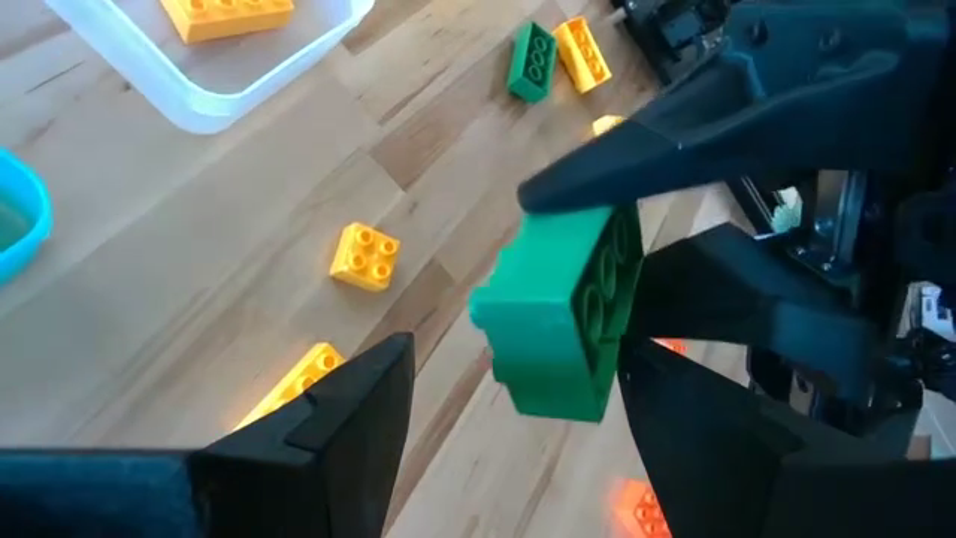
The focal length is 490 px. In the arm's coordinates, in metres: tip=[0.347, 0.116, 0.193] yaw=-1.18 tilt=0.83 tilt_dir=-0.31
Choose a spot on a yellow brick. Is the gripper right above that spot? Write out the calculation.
Yellow brick: at (366, 253)
Going straight down, the gripper lands at: (525, 357)
Offset right in the picture: about 0.036 m (measured parallel to the ground, though from here the point appears left of the landing spot)
Offset up in the picture: about 0.078 m
Picture right, in the arm's axes = (cos(yaw), sin(yaw)) = (cos(-1.18), sin(-1.18)) = (0.381, -0.925)
Picture up, in the arm's axes = (-sin(yaw), cos(yaw)) = (0.925, 0.381)
Move = offset right * picture right + offset up * picture up = 0.036 * (0.381, -0.925) + 0.078 * (0.925, 0.381) = (0.086, -0.004) m
Goal = tip + move = (0.347, 0.116) + (0.086, -0.004) = (0.433, 0.112) m
Distance to move = sqrt(0.086^2 + (-0.004)^2) = 0.086 m
Lined up (within 0.02 m)? 0.086 >= 0.02, so no
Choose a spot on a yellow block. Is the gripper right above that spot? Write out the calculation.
Yellow block: at (578, 51)
Going straight down, the gripper lands at: (525, 357)
Offset right in the picture: about 0.232 m
Offset up in the picture: about 0.312 m
Picture right, in the arm's axes = (cos(yaw), sin(yaw)) = (cos(-1.18), sin(-1.18)) = (0.381, -0.925)
Picture up, in the arm's axes = (-sin(yaw), cos(yaw)) = (0.925, 0.381)
Move = offset right * picture right + offset up * picture up = 0.232 * (0.381, -0.925) + 0.312 * (0.925, 0.381) = (0.377, -0.096) m
Goal = tip + move = (0.347, 0.116) + (0.377, -0.096) = (0.724, 0.020) m
Distance to move = sqrt(0.377^2 + (-0.096)^2) = 0.389 m
Lined up (within 0.02 m)? 0.389 >= 0.02, so no
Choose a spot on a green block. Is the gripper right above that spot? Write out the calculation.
Green block: at (535, 44)
Going straight down, the gripper lands at: (525, 357)
Offset right in the picture: about 0.175 m
Offset up in the picture: about 0.291 m
Picture right, in the arm's axes = (cos(yaw), sin(yaw)) = (cos(-1.18), sin(-1.18)) = (0.381, -0.925)
Picture up, in the arm's axes = (-sin(yaw), cos(yaw)) = (0.925, 0.381)
Move = offset right * picture right + offset up * picture up = 0.175 * (0.381, -0.925) + 0.291 * (0.925, 0.381) = (0.336, -0.051) m
Goal = tip + move = (0.347, 0.116) + (0.336, -0.051) = (0.683, 0.065) m
Distance to move = sqrt(0.336^2 + (-0.051)^2) = 0.340 m
Lined up (within 0.02 m)? 0.340 >= 0.02, so no
